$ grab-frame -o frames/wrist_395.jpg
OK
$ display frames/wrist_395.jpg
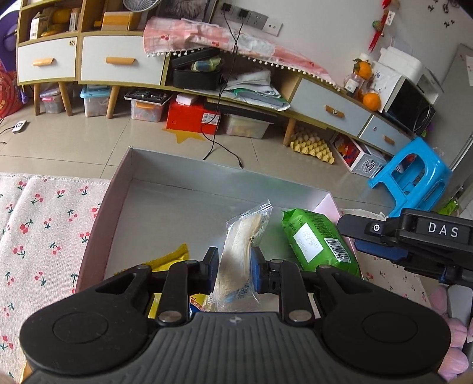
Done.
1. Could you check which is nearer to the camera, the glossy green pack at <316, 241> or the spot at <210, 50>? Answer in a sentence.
Of the glossy green pack at <316, 241> and the spot at <210, 50>, the lower depth value goes to the glossy green pack at <316, 241>.
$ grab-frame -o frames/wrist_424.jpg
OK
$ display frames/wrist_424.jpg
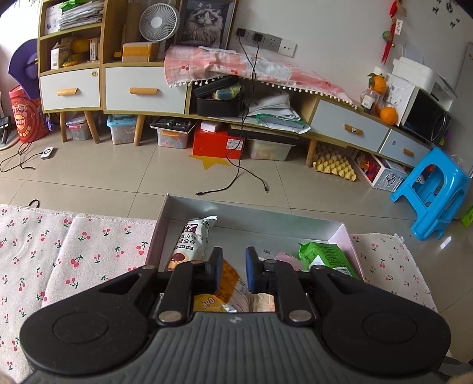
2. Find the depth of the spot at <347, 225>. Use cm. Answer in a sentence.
The distance between the camera and the spot at <347, 225> comes out to 85.4 cm.
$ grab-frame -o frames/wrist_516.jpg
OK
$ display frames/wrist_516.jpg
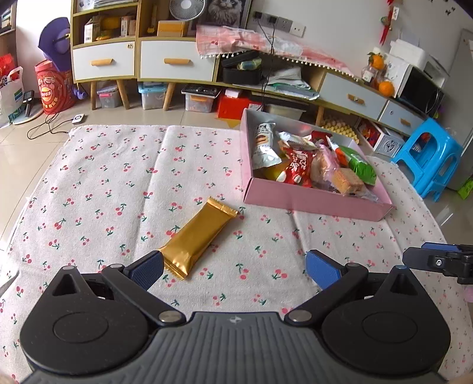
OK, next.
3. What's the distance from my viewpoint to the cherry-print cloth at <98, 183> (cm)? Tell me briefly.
The cherry-print cloth at <98, 183> sits 26.2 cm from the camera.
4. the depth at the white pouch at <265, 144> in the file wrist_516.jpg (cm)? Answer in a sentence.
Measured from the camera, the white pouch at <265, 144> in the file wrist_516.jpg is 31.2 cm away.
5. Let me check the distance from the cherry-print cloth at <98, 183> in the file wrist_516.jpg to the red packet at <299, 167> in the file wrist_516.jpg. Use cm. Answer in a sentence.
The estimated distance from the red packet at <299, 167> in the file wrist_516.jpg to the cherry-print cloth at <98, 183> in the file wrist_516.jpg is 27.7 cm.
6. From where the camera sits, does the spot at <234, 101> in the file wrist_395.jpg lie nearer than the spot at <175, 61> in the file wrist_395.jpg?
nope
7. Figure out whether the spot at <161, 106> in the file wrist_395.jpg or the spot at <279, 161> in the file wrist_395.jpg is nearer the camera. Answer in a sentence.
Depth-wise, of the spot at <279, 161> in the file wrist_395.jpg and the spot at <161, 106> in the file wrist_395.jpg, the nearer is the spot at <161, 106> in the file wrist_395.jpg.
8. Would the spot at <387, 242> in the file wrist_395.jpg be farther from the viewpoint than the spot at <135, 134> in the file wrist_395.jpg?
nope
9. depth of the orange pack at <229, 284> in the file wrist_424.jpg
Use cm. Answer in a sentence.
The orange pack at <229, 284> in the file wrist_424.jpg sits 19.6 cm from the camera.
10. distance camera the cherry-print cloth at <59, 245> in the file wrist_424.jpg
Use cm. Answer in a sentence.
In camera coordinates, the cherry-print cloth at <59, 245> in the file wrist_424.jpg has a depth of 21.1 cm.
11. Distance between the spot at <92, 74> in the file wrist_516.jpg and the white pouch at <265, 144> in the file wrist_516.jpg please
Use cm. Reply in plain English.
Straight-line distance, the spot at <92, 74> in the file wrist_516.jpg to the white pouch at <265, 144> in the file wrist_516.jpg: 105.7 cm.
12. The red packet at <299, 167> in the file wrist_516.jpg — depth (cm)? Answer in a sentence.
From the lens, the red packet at <299, 167> in the file wrist_516.jpg is about 28.7 cm away.
